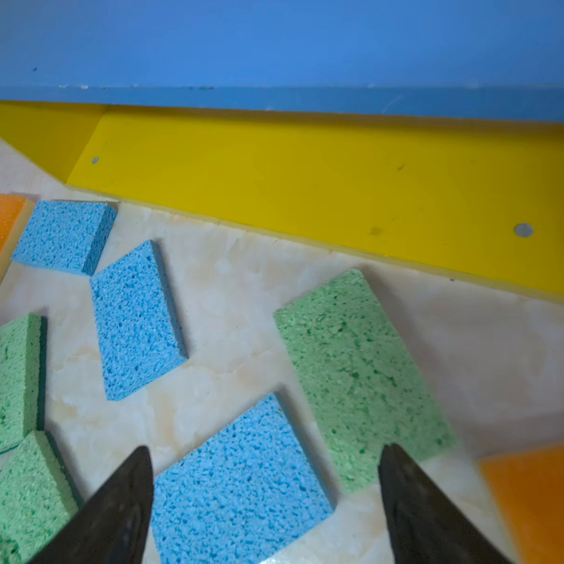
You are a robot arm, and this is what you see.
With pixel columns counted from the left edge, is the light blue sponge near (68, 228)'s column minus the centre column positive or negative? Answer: Negative.
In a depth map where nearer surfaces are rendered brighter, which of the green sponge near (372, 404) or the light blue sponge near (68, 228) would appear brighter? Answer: The green sponge.
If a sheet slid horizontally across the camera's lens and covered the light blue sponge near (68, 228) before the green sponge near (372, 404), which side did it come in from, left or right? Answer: Left.
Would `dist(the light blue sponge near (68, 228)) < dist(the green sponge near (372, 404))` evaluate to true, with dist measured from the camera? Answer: No.
